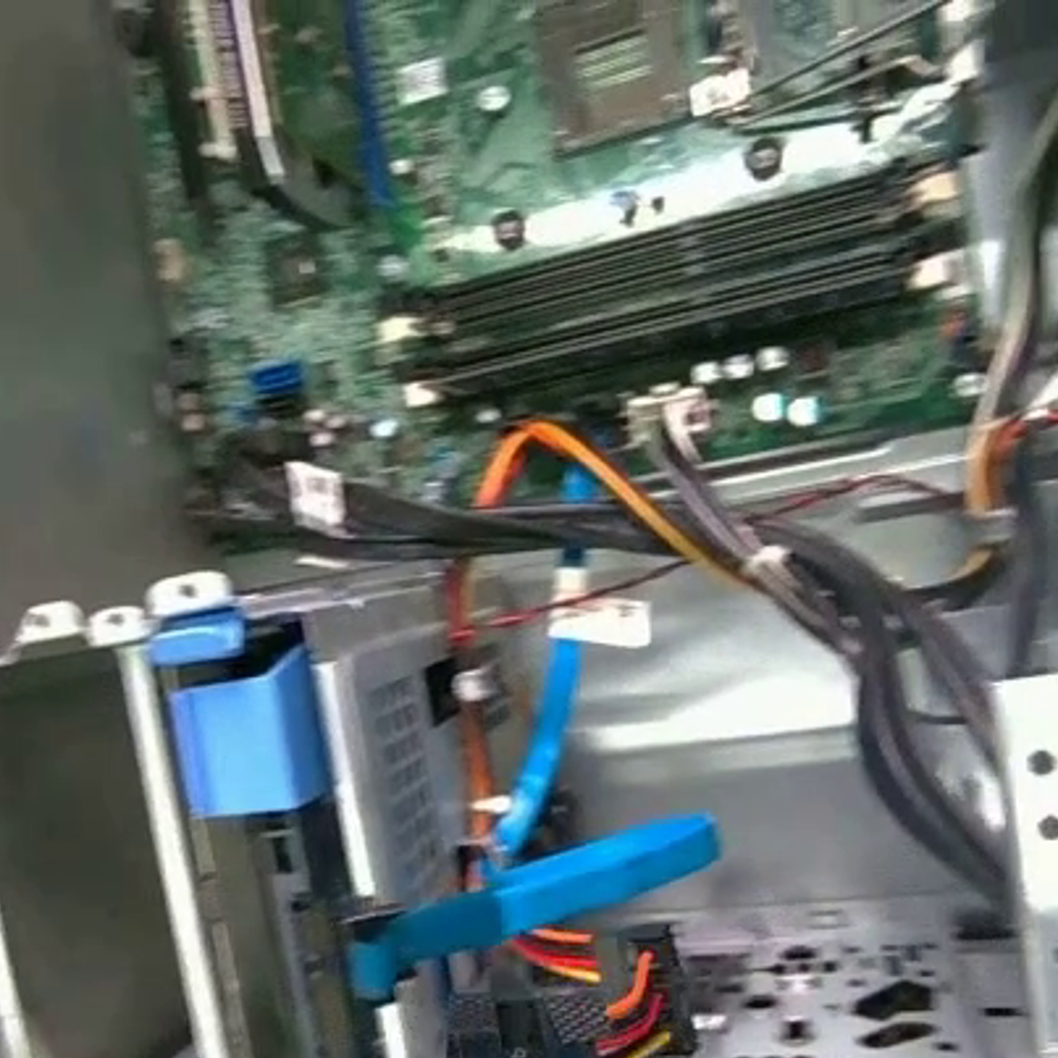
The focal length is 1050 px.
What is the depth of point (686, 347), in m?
0.294
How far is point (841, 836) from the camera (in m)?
0.323
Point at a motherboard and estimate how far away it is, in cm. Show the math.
Pixel: (450, 221)
Endpoints: (156, 250), (962, 250)
Span in pixels = 962 - 156 = 806 px
Real span ~ 24.8 cm
Depth = focal length * real span / span in pixels = 1050 * 24.8 / 806 = 32.3 cm
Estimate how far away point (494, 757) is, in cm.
28.7
